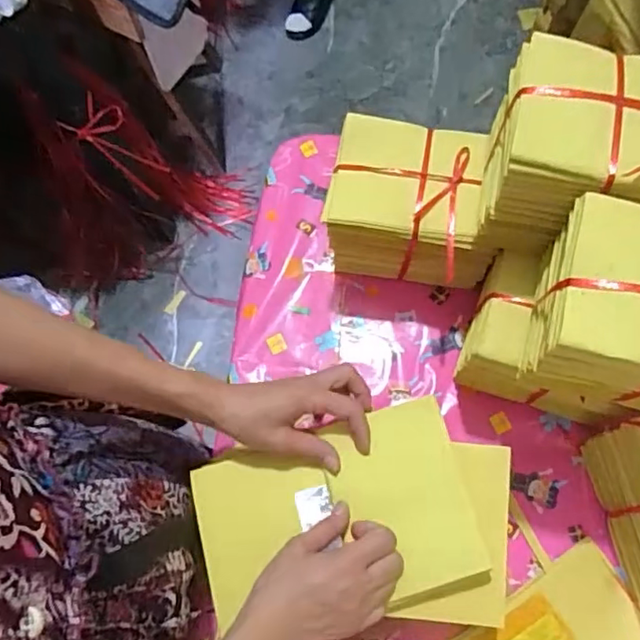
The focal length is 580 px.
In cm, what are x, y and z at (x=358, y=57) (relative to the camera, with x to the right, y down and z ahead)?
(11.3, -71.4, 164.1)

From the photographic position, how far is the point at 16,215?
1.397 metres

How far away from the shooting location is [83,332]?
0.444 m

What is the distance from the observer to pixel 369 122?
574 millimetres

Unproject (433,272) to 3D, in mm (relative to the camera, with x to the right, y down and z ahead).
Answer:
(123, -49, 613)

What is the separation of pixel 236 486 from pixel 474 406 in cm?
25.9

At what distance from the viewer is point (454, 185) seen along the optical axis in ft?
1.756

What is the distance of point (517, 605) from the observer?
0.528m

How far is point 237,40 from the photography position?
5.802 ft

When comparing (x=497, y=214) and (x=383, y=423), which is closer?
(x=497, y=214)

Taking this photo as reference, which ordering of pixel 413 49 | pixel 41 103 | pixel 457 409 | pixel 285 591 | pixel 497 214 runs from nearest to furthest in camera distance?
pixel 285 591
pixel 497 214
pixel 457 409
pixel 41 103
pixel 413 49

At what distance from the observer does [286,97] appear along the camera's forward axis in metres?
1.636

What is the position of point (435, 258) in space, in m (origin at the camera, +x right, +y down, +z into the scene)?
(0.117, -0.060, 0.573)

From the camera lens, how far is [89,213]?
4.621 feet

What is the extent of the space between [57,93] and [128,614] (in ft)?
3.515

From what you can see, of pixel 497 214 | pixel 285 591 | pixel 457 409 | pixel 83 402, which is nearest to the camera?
pixel 285 591

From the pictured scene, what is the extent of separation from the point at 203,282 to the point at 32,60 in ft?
1.869

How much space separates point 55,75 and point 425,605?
1.138 metres

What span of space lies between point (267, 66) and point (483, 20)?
0.615m

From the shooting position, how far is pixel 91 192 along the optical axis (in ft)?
4.487

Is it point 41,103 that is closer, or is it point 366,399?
point 366,399

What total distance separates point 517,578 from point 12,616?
450 millimetres

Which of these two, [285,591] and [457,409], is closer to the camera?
[285,591]
